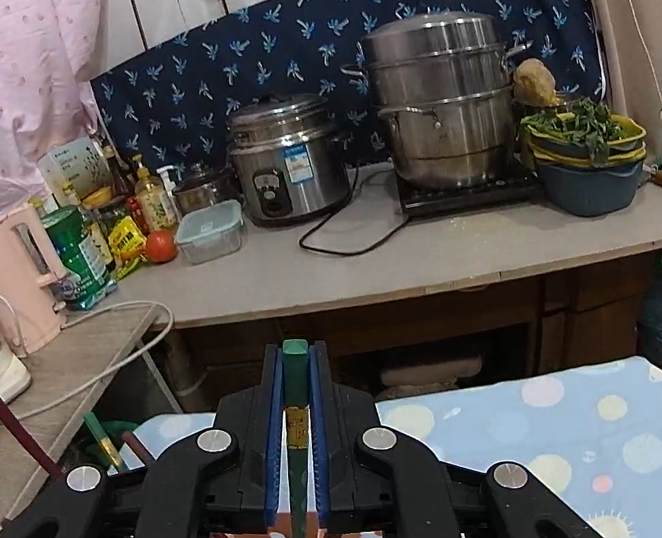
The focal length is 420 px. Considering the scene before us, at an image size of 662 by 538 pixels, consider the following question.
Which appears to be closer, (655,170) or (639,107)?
(655,170)

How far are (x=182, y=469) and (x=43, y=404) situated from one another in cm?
58.4

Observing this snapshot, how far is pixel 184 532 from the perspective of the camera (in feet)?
0.169

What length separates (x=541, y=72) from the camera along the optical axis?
74.3cm

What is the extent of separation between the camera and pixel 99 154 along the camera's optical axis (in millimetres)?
1115

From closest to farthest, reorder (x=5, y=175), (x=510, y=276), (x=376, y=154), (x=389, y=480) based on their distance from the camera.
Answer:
1. (x=389, y=480)
2. (x=510, y=276)
3. (x=5, y=175)
4. (x=376, y=154)

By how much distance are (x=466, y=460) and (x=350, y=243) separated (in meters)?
0.482

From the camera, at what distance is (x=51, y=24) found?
794 mm

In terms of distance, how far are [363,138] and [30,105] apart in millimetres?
902

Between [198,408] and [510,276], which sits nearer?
[510,276]

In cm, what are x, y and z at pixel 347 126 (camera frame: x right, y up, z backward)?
(4.6, 37.9, -108.2)

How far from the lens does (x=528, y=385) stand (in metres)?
0.420

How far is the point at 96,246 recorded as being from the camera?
2.699 ft

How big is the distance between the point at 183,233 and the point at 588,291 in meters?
0.833

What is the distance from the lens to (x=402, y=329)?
0.759 metres

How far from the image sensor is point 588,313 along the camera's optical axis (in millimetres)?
737

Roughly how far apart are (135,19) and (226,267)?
887 mm

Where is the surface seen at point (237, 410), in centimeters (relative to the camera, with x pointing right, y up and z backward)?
(-2.1, -3.2, -9.0)

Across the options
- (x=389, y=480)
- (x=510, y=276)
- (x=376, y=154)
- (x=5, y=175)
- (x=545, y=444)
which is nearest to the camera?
(x=389, y=480)

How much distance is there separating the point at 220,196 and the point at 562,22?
38.98 inches

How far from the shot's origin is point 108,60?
3.603 ft

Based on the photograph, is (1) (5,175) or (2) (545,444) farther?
(1) (5,175)

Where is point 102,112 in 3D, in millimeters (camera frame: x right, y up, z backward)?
(-697, 482, -1097)
